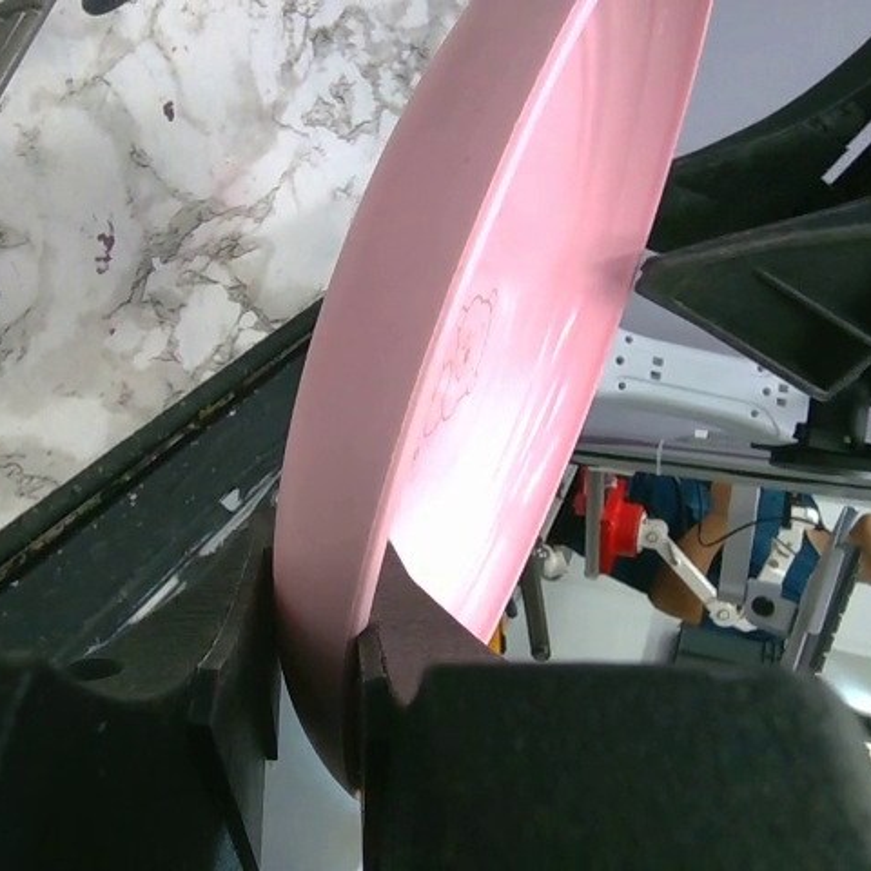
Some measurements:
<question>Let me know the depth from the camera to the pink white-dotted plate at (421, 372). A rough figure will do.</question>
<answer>8 centimeters</answer>
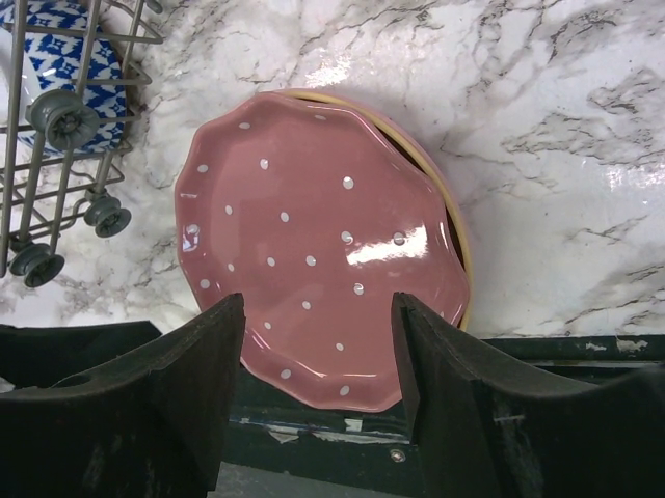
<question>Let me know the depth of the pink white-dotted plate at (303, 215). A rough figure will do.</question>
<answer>24 centimeters</answer>
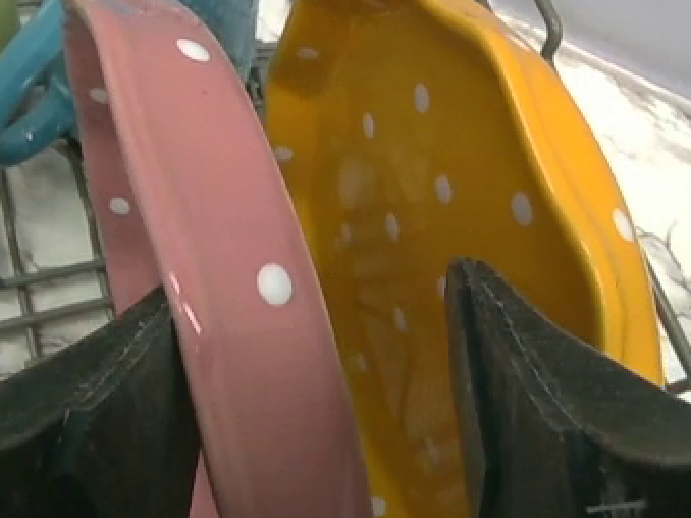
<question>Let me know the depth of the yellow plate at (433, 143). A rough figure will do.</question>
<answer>21 centimeters</answer>
